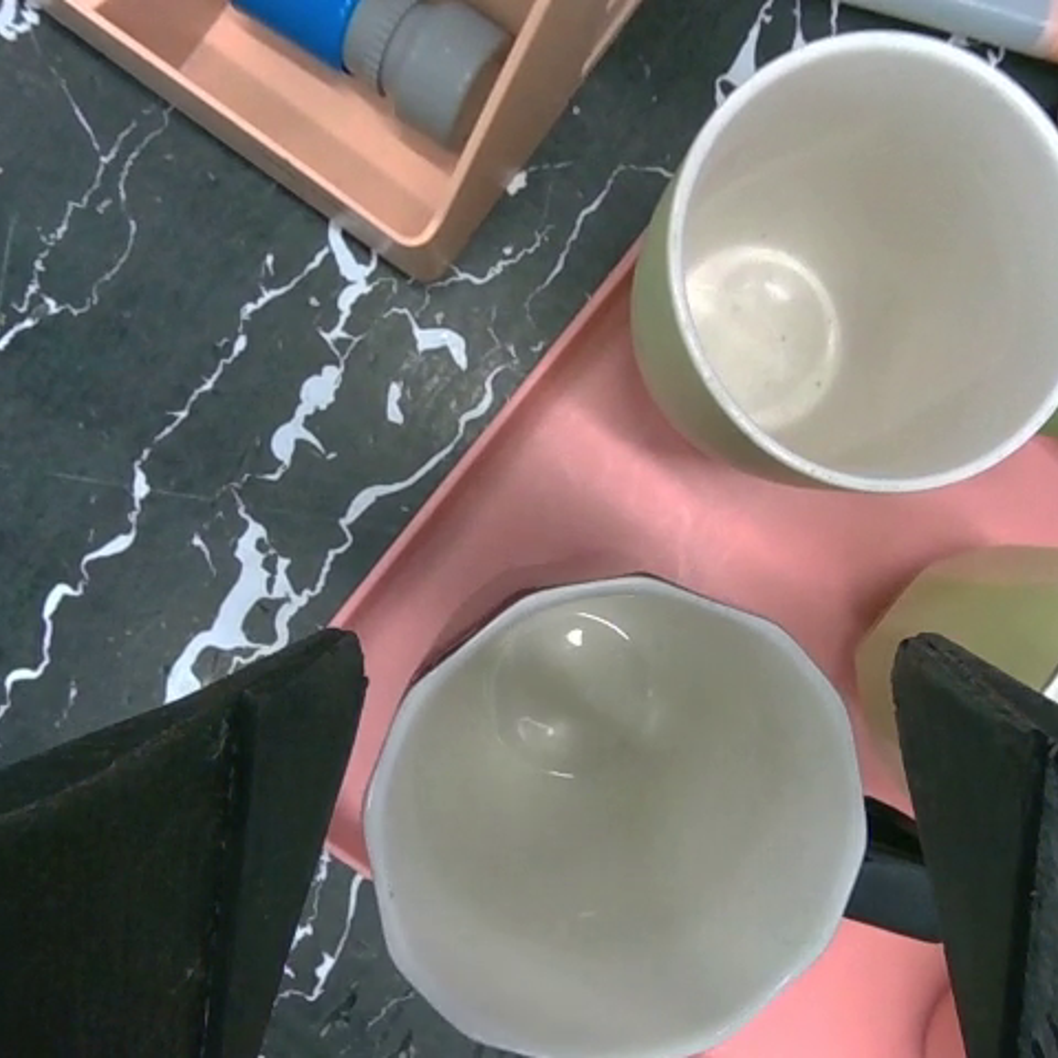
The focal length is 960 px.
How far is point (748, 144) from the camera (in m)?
0.180
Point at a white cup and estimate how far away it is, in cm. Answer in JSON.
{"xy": [613, 799], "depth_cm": 23.9}
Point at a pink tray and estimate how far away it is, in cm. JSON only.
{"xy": [583, 497], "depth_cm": 26.4}
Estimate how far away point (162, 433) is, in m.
0.247
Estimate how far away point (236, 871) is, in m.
0.106
